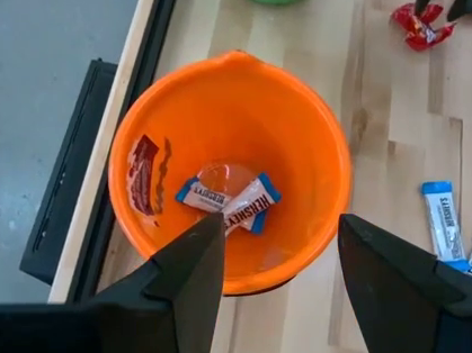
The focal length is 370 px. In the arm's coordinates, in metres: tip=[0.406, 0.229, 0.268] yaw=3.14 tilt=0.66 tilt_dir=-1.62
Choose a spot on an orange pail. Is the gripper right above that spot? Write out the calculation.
Orange pail: at (228, 111)
Where the gripper would land: (257, 260)
Gap right in the image ≈ -0.024 m
Gap up in the image ≈ 0.128 m
Image right, in the arm's axes = (cos(yaw), sin(yaw)) = (cos(3.14), sin(3.14)) = (-1.000, 0.002)
Image up, in the arm's axes = (-sin(yaw), cos(yaw)) = (-0.002, -1.000)
Move = gap right * image right + gap up * image up = -0.024 * (-1.000, 0.002) + 0.128 * (-0.002, -1.000) = (0.024, -0.128) m
Goal = tip + move = (0.406, 0.229) + (0.024, -0.128) = (0.430, 0.101) m
Distance to move = sqrt(0.024^2 + (-0.128)^2) = 0.130 m
Lined up (within 0.02 m)? 0.130 >= 0.02, so no
